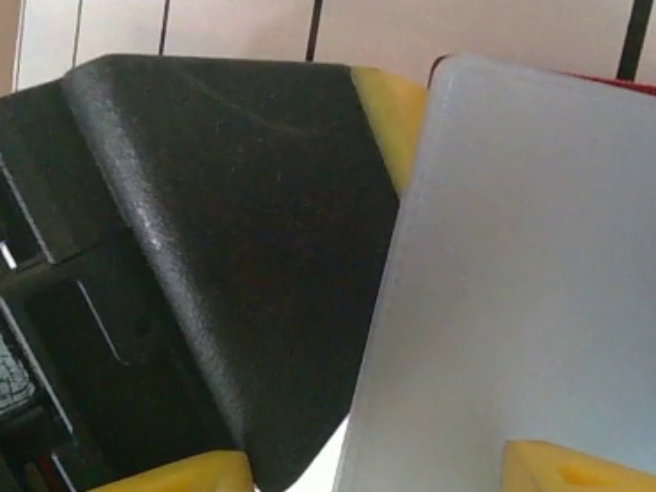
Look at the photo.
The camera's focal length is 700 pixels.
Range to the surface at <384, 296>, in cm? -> approx. 8.7 centimeters
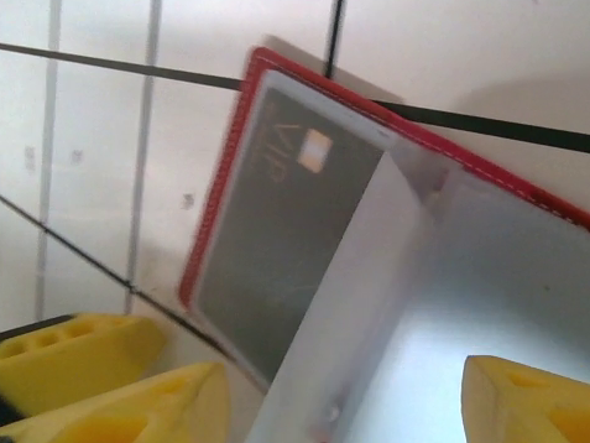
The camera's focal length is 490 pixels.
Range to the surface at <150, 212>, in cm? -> approx. 22.1 centimeters
